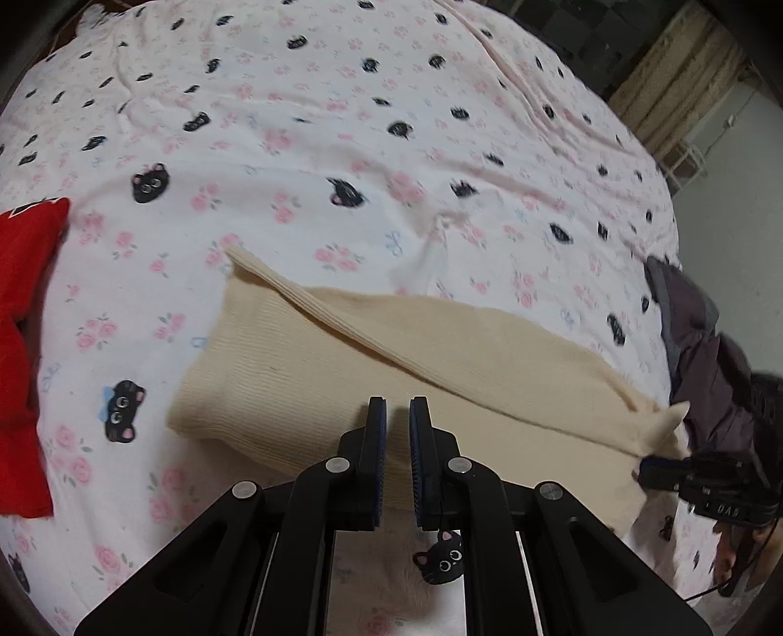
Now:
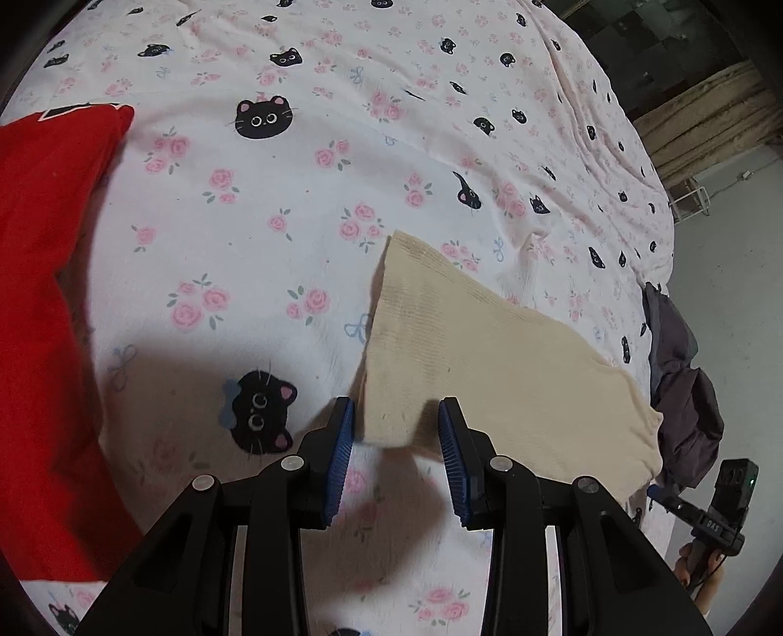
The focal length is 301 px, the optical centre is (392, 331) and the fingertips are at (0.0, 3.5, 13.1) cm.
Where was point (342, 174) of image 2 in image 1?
[215, 213]
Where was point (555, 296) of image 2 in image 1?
[487, 280]
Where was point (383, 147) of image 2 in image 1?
[246, 177]
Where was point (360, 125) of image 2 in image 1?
[230, 165]
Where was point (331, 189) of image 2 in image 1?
[204, 227]
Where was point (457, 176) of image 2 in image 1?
[333, 182]
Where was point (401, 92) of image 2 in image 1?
[289, 122]
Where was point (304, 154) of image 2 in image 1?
[182, 205]
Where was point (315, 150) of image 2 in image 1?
[190, 198]
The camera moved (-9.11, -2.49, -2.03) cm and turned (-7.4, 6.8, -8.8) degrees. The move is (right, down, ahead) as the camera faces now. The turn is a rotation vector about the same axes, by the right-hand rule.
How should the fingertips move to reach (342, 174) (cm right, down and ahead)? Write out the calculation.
Match in image 1: (215, 213)
Lens distortion: too large to triangulate
Depth by eye ≈ 15.6 cm
Right of the camera ≈ -2.9 cm
Down from the camera ≈ -9.1 cm
From the fingertips = (right, down, depth) - fingertips = (-2.9, -9.1, 15.6) - (0.0, 3.5, 13.1) = (-2.9, -12.6, 2.5) cm
Between the fingers? no
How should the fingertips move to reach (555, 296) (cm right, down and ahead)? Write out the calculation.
Match in image 1: (487, 280)
Lens distortion: too large to triangulate
Depth by eye ≈ 23.8 cm
Right of the camera ≈ 14.5 cm
Down from the camera ≈ -3.1 cm
From the fingertips = (right, down, depth) - fingertips = (14.5, -3.1, 23.8) - (0.0, 3.5, 13.1) = (14.5, -6.6, 10.7) cm
Between the fingers? no
